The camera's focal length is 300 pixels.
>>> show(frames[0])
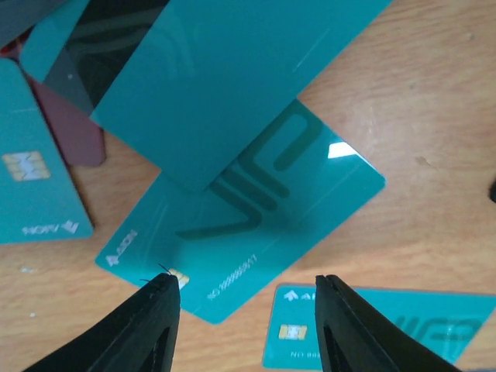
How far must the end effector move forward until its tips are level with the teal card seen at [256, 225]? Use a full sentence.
In the gripper's forward direction, the gap from the tips to the teal card seen at [256, 225] measures 0.4 inches.
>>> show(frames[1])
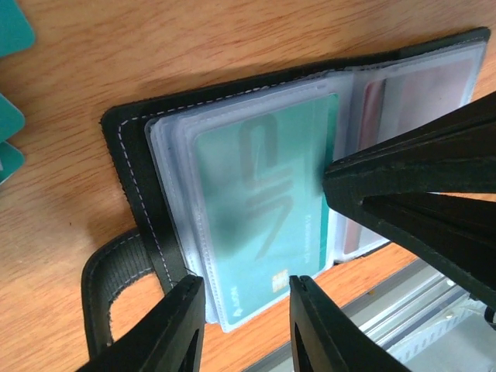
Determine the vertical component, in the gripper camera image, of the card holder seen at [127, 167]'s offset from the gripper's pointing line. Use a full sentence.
In the end effector's frame, the card holder seen at [127, 167]'s up/down displacement from the approach line is 1.5 inches up.
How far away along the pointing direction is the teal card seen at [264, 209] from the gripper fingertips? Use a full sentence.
The axial distance from the jaws to the teal card seen at [264, 209] is 0.8 inches.
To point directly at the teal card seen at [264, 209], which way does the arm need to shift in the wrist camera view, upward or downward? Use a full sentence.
To face the teal card seen at [264, 209] head-on, the arm should shift in its camera frame up.
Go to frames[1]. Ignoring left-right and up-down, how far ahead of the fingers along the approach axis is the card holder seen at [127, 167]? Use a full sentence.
The fingertips would draw level with the card holder seen at [127, 167] after a forward move of 0.3 inches.
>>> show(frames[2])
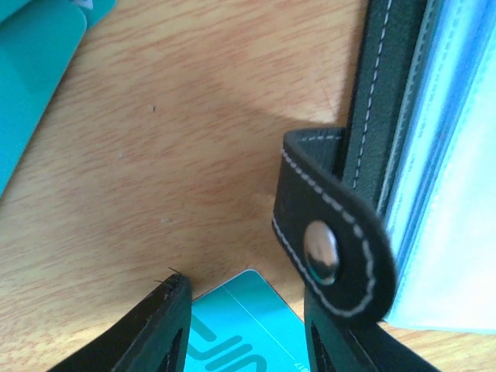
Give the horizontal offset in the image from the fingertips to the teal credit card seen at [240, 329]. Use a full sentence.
The horizontal offset in the image from the tool tip to the teal credit card seen at [240, 329] is 0.1 inches left.
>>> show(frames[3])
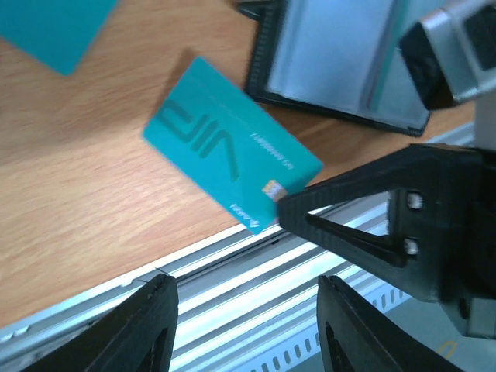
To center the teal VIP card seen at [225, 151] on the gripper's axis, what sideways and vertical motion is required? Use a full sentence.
You point straight at the teal VIP card seen at [225, 151] after moving 0.5 inches left and 0.7 inches up.
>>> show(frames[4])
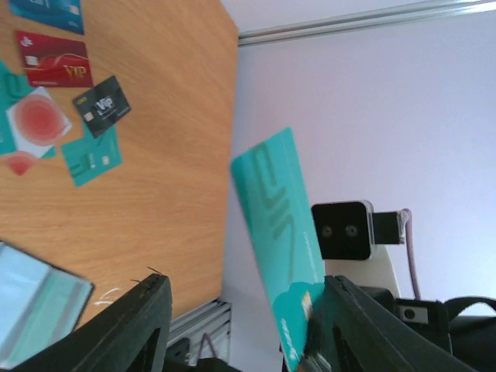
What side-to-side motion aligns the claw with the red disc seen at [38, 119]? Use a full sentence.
The arm's lateral step to align the jaws with the red disc seen at [38, 119] is 8.9 inches left.
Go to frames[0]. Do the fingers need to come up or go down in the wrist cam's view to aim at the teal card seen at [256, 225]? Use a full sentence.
Pointing the TCP at the teal card seen at [256, 225] means moving it in the image up.
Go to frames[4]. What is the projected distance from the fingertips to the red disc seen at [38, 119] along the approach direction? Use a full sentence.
Depth-wise, along the approach, the red disc seen at [38, 119] lies in front of the fingers by 9.6 inches.
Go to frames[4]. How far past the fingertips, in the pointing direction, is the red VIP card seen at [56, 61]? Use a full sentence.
Moving straight along its axis, the tool tip reaches the level of the red VIP card seen at [56, 61] after 11.5 inches.
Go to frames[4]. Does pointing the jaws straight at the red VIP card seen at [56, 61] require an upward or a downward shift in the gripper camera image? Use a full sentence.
The gripper, to aim squarely at the red VIP card seen at [56, 61], must move in the image up.
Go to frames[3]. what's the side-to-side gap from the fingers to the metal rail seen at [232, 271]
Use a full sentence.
The lateral offset of the metal rail seen at [232, 271] from the gripper fingertips is 0.5 inches left.
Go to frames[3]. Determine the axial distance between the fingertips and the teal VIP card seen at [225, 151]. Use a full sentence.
Only counting the approach direction, the teal VIP card seen at [225, 151] is forward of the fingertip plane by 3.1 inches.
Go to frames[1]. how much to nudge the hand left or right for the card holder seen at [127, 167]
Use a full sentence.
The TCP must translate sideways to align with the card holder seen at [127, 167], by 1.4 inches left.
